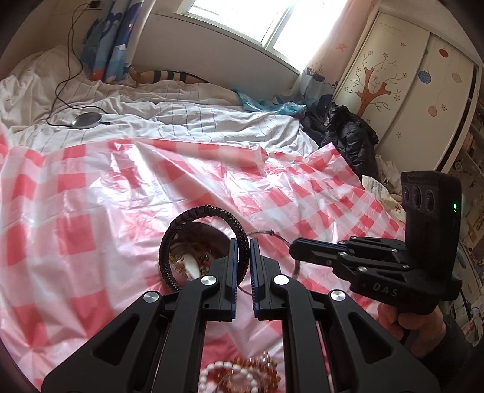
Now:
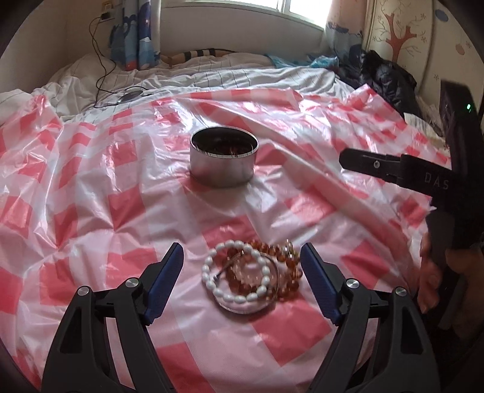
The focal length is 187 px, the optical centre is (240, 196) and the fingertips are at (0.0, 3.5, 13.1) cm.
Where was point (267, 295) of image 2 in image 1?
out of view
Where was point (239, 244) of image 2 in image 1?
[228, 366]
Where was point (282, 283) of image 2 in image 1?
[264, 385]
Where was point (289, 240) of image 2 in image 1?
[266, 351]
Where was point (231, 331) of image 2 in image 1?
out of view
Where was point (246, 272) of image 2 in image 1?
[237, 384]
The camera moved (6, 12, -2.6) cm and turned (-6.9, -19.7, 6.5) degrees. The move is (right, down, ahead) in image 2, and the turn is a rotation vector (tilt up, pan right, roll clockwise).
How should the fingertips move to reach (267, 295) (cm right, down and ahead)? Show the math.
Match in image 1: out of view, so can't triangulate
Estimated depth ≈ 14.8 cm
Right of the camera ≈ 2.5 cm
Down from the camera ≈ 8.8 cm
Offset = (right, down, depth) − fingertips = (2.5, 8.8, 14.8) − (0.0, 3.5, 13.1) = (2.5, 5.3, 1.7) cm
Would the fingertips close on that exact spot? no
